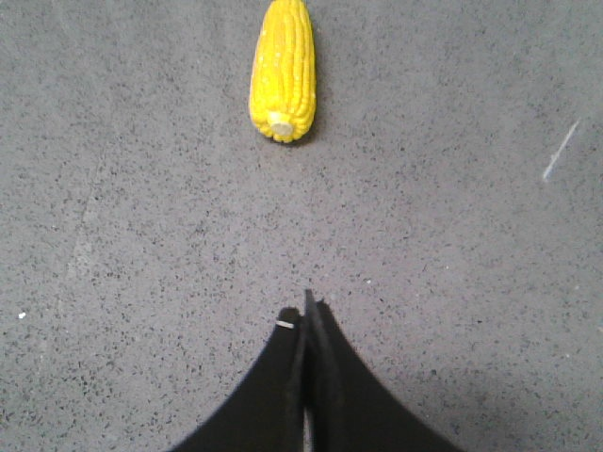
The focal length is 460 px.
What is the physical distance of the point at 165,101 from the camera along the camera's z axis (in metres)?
0.401

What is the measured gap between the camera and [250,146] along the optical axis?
0.372m

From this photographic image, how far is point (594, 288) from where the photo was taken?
0.992 ft

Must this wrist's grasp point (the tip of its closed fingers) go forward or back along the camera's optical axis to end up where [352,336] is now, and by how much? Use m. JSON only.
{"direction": "forward", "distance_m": 0.169}

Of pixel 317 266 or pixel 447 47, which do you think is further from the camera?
pixel 447 47

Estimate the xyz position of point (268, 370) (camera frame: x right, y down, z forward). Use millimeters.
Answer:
(-5, 28, 83)

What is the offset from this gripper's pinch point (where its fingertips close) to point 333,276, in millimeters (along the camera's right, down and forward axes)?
(20, 9, 191)

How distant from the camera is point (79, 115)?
389mm

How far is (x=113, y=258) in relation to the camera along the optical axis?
1.038 feet

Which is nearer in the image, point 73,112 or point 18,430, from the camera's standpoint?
point 18,430

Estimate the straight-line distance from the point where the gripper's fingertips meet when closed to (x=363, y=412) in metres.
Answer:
0.047

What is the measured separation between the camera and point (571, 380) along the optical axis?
271 millimetres

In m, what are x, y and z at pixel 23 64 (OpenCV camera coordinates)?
(-0.250, -0.137, 0.425)

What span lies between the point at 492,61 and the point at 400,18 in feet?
0.330

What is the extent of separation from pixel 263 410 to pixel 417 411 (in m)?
0.219

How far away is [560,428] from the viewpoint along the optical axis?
0.841 feet

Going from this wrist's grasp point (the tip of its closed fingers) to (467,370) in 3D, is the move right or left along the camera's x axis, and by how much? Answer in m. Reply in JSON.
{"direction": "right", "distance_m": 0.096}

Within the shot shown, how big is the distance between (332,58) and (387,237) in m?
0.195

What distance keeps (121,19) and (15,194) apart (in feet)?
0.717

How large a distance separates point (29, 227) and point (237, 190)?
148 millimetres

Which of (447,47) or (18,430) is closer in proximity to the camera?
(18,430)

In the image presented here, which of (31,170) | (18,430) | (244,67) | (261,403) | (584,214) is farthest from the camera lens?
(244,67)

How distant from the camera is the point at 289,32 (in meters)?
0.381

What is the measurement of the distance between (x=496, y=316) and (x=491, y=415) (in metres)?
0.060

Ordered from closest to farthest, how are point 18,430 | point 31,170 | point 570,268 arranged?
point 18,430 < point 570,268 < point 31,170

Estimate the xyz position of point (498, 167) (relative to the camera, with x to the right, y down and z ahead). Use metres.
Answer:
(0.154, -0.037, 0.358)

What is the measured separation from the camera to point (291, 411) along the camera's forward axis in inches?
2.80
